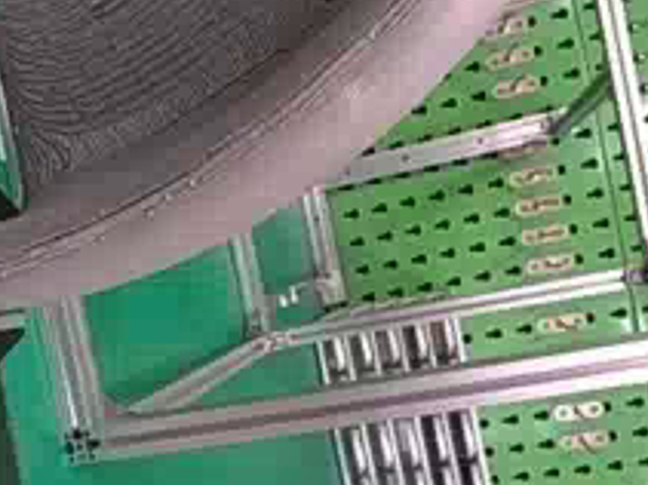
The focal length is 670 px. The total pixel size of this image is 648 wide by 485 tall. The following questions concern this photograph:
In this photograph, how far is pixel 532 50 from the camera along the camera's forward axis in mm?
1125

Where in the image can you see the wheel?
(207,191)

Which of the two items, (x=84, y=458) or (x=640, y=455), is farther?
(x=640, y=455)

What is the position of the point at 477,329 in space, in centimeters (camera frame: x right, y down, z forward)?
(26.1, 15.1, 114.2)

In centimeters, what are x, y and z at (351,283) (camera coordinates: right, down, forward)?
(4.7, 7.5, 118.2)

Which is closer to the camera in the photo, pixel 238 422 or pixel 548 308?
pixel 238 422

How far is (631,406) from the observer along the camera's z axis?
1101 mm

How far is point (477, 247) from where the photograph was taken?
1.143 meters

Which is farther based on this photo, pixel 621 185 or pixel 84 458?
pixel 621 185

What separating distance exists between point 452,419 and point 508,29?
64.4 cm

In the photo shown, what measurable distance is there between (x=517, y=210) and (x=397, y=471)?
0.472 metres

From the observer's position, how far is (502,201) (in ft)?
3.723

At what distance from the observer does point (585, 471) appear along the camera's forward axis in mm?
1115

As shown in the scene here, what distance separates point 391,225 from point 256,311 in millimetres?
481

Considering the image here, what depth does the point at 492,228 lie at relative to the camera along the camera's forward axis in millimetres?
1138

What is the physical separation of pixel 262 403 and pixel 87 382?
10.9 centimetres

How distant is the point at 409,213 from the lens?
116.4 centimetres

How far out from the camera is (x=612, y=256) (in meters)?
1.104
